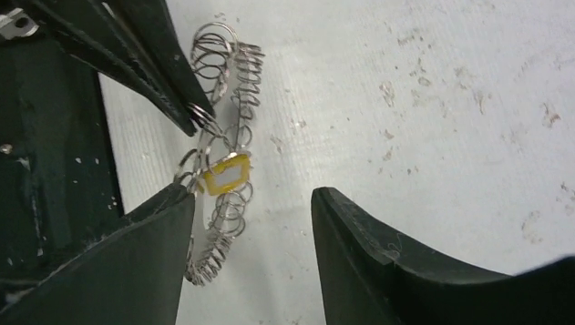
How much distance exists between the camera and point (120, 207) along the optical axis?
30.0 centimetres

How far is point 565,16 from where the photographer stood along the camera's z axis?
34.9 centimetres

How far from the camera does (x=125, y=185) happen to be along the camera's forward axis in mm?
302

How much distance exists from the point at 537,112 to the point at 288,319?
26.0 cm

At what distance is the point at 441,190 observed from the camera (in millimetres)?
320

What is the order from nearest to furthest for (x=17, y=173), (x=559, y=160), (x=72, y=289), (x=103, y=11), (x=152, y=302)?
(x=72, y=289)
(x=152, y=302)
(x=103, y=11)
(x=17, y=173)
(x=559, y=160)

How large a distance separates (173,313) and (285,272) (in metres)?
0.18

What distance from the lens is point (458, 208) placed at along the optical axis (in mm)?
319

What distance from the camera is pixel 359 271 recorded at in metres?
0.09

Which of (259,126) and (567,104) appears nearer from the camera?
(259,126)

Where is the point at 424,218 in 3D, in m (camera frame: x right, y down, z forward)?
(0.105, 0.043, 0.316)

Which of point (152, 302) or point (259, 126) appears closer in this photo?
point (152, 302)

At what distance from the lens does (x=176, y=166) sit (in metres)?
0.31

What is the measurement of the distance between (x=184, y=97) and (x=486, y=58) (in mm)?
284

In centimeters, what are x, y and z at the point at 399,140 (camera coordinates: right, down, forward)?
(8.9, -1.8, 32.3)

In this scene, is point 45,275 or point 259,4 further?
point 259,4

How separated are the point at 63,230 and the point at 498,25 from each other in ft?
1.29

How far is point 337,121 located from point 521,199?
6.15 inches

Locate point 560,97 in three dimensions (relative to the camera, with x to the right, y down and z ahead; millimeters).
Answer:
(225, -54, 338)

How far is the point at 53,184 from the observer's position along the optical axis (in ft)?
0.97

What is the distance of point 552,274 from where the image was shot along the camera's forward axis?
37 mm

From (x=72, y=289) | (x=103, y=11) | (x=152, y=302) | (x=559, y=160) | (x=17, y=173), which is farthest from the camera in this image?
(x=559, y=160)

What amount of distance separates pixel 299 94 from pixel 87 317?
27.7 cm
